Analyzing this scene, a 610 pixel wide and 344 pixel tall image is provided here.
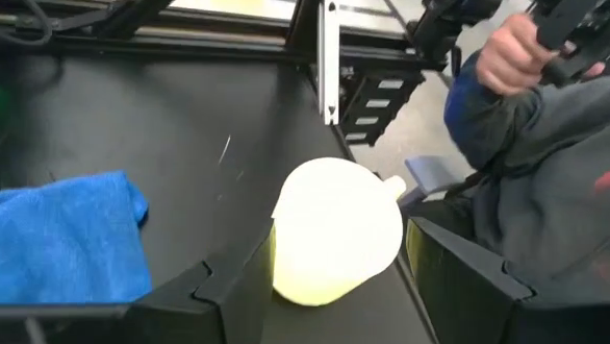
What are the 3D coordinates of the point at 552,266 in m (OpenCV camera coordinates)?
(0.365, 0.139, 0.482)

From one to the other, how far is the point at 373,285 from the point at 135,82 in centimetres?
32.9

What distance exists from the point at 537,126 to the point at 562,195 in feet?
0.380

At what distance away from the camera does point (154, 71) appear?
1.296 feet

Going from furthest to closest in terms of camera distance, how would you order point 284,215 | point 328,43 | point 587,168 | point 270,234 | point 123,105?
point 587,168 → point 328,43 → point 123,105 → point 284,215 → point 270,234

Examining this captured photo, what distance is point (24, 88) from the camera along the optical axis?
0.330 m

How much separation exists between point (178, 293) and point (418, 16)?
630 mm

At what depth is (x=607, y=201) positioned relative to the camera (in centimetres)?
44.3

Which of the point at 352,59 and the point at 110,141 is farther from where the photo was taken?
the point at 352,59

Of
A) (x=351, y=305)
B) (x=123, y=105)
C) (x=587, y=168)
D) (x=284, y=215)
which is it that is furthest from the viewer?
(x=587, y=168)

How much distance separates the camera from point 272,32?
1.661ft

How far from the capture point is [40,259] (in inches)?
8.64

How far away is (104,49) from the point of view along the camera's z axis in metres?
0.387

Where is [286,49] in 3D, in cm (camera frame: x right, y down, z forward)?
(-2.5, -17.1, 47.2)

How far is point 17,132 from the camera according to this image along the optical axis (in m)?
0.301

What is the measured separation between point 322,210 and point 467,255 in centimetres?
15.7

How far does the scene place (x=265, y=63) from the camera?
467 millimetres

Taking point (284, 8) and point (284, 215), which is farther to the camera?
point (284, 8)

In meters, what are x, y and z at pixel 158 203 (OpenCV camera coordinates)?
(-0.129, 0.028, 0.300)

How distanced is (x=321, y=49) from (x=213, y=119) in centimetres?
16.4

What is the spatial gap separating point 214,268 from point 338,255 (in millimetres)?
153

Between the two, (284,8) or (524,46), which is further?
(284,8)

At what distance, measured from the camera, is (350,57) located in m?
0.524
